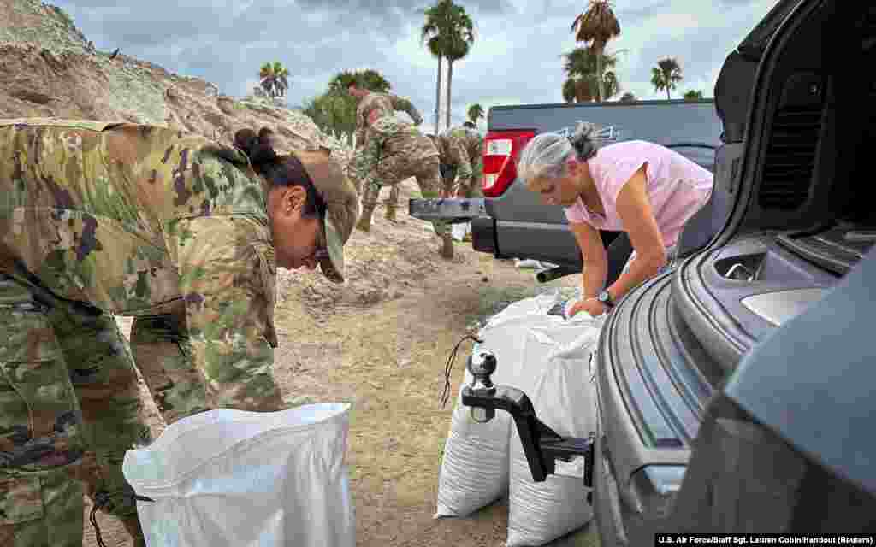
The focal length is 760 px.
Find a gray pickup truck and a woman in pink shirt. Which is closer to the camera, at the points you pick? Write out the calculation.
Gray pickup truck: at (547, 223), depth ~ 387.3 cm
Woman in pink shirt: at (616, 202), depth ~ 267.5 cm
Compare the depths: 267.5 < 387.3
Closer to the camera: woman in pink shirt
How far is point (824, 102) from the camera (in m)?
2.039
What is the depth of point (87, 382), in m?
2.303
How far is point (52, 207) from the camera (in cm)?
192.2
